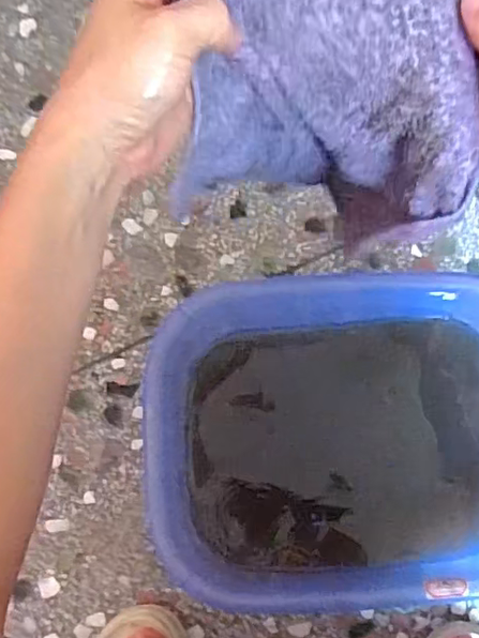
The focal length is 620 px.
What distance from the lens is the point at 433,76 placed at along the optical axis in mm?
352

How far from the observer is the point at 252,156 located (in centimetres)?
49.3

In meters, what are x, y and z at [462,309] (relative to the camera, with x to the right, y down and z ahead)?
(0.209, -0.007, 0.581)

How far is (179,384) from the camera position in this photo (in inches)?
22.20

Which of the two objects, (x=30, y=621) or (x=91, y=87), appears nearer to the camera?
(x=91, y=87)

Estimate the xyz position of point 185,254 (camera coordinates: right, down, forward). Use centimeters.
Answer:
(-5.5, -6.3, 70.9)

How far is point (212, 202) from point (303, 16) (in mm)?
374

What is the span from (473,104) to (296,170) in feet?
0.612

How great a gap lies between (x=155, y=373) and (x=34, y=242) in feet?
0.789

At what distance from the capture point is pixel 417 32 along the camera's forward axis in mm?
348

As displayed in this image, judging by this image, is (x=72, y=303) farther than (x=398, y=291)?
No

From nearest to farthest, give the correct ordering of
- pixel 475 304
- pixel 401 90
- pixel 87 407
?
pixel 401 90, pixel 475 304, pixel 87 407

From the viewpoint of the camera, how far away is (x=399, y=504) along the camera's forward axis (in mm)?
613

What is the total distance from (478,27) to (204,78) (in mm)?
142

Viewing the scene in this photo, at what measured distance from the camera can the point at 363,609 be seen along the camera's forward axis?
58.8 cm

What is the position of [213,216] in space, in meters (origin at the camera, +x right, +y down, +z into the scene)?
(-0.025, -0.103, 0.715)

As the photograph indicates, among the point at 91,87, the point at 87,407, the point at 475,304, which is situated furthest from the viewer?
the point at 87,407

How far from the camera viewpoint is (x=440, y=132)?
367 mm

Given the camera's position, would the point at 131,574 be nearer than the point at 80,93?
No

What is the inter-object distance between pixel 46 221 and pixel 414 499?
463 mm

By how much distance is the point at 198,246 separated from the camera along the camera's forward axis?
2.327ft

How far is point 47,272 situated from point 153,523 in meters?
0.268

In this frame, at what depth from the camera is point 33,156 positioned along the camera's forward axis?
0.318 meters
